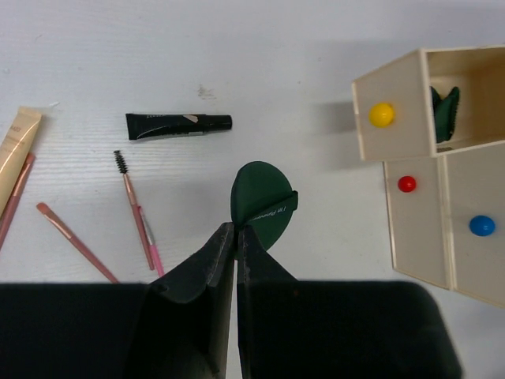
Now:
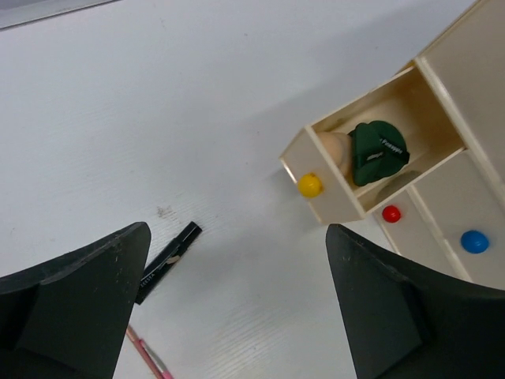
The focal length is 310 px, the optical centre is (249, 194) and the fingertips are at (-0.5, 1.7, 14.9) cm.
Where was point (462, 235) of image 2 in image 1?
[473, 218]
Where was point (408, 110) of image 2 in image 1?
[471, 94]
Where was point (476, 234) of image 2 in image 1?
[487, 220]
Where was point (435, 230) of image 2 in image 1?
[445, 209]
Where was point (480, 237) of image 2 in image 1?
[490, 223]
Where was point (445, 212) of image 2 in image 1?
[465, 194]
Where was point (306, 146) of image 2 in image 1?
[402, 72]
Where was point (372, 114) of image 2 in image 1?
[445, 82]
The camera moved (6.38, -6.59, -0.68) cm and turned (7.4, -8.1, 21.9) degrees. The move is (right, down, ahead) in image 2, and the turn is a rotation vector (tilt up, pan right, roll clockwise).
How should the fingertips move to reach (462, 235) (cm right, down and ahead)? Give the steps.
Match in image 1: (473, 218)
Lens distortion: small
Corrected for the turn = (473, 218) rotated by (-7.4, 8.1, -21.9) degrees = (547, 158)
Shift in x = 547 − 462 = 85 px
Pixels from centre = 547 − 249 = 298 px
Depth = (focal length × move right − pixels from centre × move ahead) ÷ shift = (310 × 6.38 − 298 × (-0.68)) ÷ 85 = (1977.8 − (-202.64)) ÷ 85 = 2180.44 ÷ 85 = 25.7 cm
Right of the camera ≈ 18.0 cm
Down from the camera ≈ 3.5 cm
From the fingertips = (right, down, depth) − fingertips = (18.0, 3.5, 25.7) − (-0.5, 1.7, 14.9) = (18.5, 1.8, 10.8) cm
Would closing now pinch that exact spot? no
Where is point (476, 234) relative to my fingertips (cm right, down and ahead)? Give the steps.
Match in image 1: (487, 220)
Lens distortion: small
Corrected for the turn = (487, 220) rotated by (-7.4, 8.1, -21.9) degrees = (564, 153)
Shift in x = 564 − 476 = 88 px
Pixels from centre = 564 − 249 = 315 px
Depth = (focal length × move right − pixels from centre × move ahead) ÷ shift = (310 × 6.38 − 315 × (-0.68)) ÷ 88 = (1977.8 − (-214.2)) ÷ 88 = 2192 ÷ 88 = 24.9 cm
Right of the camera ≈ 18.6 cm
Down from the camera ≈ 3.3 cm
From the fingertips = (right, down, depth) − fingertips = (18.6, 3.3, 24.9) − (-0.5, 1.7, 14.9) = (19.1, 1.6, 10.0) cm
Would closing now pinch that exact spot? no
